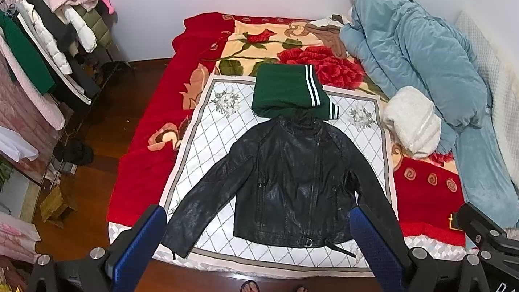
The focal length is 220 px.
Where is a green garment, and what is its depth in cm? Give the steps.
Position in the image: (286, 89)
Endpoints: (254, 90), (325, 92)
Span in the image = √((325 − 254)² + (92 − 90)²) = 71 px
Physical span ≈ 29.1 cm
Depth = focal length × physical span / span in the image = 220 × 29.1 / 71 = 90.2 cm
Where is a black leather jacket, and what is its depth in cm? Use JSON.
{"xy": [294, 176], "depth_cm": 74.0}
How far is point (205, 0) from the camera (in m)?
1.274
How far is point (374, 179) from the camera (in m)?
0.704
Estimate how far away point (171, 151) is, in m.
0.803
